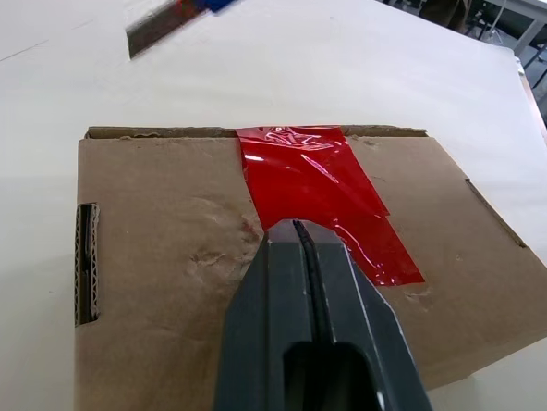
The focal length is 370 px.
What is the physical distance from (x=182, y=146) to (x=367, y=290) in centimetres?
8.9

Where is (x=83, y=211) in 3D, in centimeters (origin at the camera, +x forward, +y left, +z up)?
(10.6, 5.6, -0.2)

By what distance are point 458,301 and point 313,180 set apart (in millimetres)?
62

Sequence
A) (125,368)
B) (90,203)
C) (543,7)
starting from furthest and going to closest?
(543,7), (90,203), (125,368)

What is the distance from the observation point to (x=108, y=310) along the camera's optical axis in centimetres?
8.7

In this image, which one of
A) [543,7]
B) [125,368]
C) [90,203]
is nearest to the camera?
[125,368]

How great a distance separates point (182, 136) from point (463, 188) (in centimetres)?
11.8

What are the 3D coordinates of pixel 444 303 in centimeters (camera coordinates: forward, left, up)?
(11.0, -5.2, -3.0)

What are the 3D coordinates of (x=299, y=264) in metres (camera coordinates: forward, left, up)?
(0.070, -0.005, -0.011)

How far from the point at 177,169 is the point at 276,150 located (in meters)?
0.039

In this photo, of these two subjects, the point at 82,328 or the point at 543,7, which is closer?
the point at 82,328

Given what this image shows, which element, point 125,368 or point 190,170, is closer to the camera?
point 125,368

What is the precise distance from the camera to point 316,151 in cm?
14.7

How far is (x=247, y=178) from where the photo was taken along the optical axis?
12.7 centimetres

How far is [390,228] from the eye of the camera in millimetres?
128

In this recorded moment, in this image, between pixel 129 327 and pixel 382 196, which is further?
pixel 382 196

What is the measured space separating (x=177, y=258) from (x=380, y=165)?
0.094 metres

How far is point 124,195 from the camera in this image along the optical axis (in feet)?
0.366

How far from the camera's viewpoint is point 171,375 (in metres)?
0.079

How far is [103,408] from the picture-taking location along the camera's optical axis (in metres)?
0.073

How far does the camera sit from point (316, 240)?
80 mm

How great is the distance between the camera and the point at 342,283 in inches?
2.61

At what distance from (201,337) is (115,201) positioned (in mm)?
51
